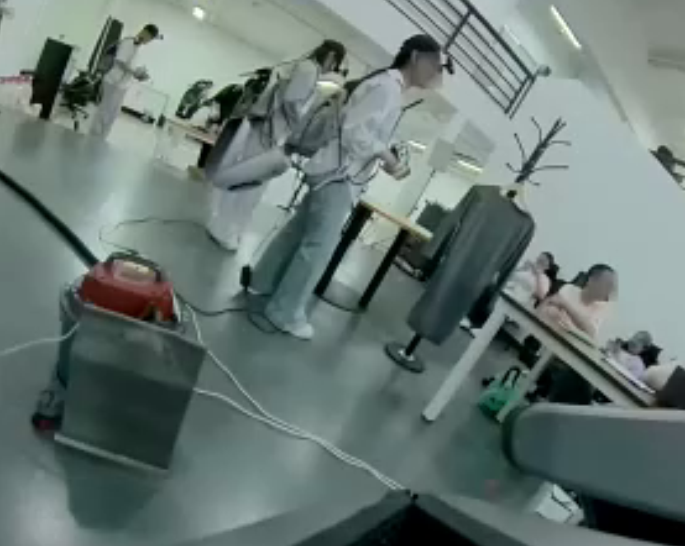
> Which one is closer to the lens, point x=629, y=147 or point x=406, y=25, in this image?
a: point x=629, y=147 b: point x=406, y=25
a
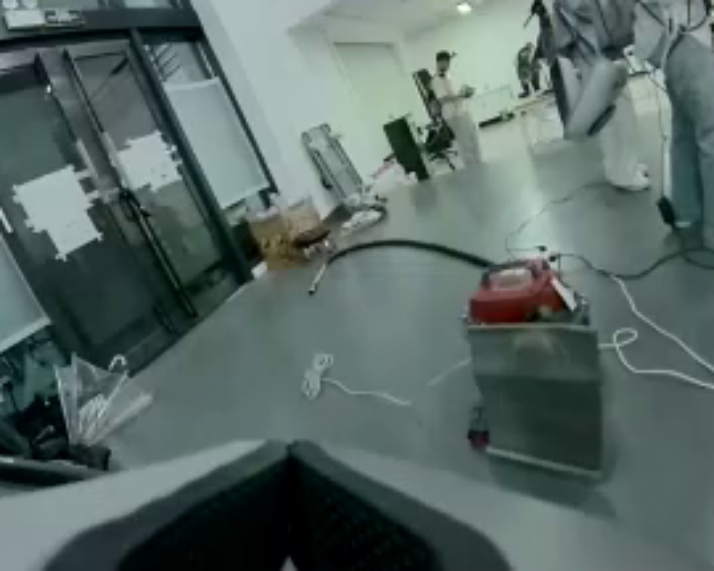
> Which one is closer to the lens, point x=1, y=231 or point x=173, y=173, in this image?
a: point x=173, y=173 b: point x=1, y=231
b
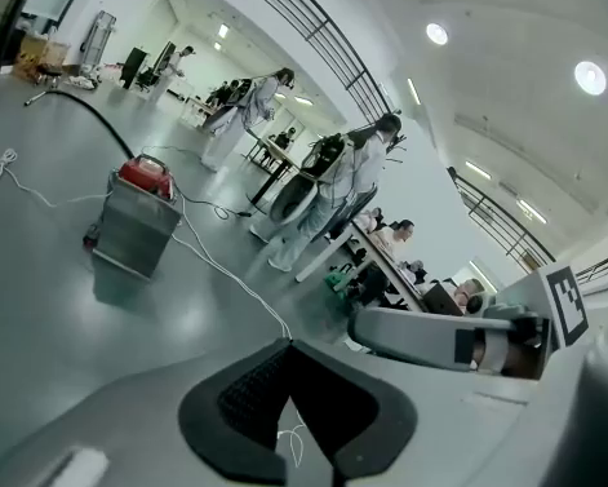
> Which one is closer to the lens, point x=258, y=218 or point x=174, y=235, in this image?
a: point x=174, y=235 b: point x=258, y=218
a
